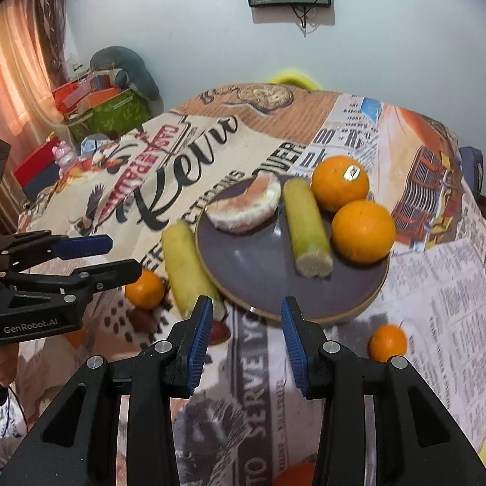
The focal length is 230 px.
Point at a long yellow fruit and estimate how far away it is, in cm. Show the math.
Pixel: (187, 269)
Endpoints: (168, 278), (202, 263)
Span in the image = √((202 − 168)² + (278 − 263)²) = 37 px
Actual span ≈ 3.3 cm
Depth = focal length × actual span ÷ span in the image = 230 × 3.3 ÷ 37 = 20.5 cm
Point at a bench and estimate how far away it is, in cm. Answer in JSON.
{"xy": [109, 194], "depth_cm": 30.7}
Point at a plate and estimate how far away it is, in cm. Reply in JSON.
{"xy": [251, 257], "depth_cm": 22.1}
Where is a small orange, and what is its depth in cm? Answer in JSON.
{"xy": [387, 343], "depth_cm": 14.1}
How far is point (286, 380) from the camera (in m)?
0.151
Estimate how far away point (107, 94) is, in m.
1.017
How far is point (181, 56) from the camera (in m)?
1.008
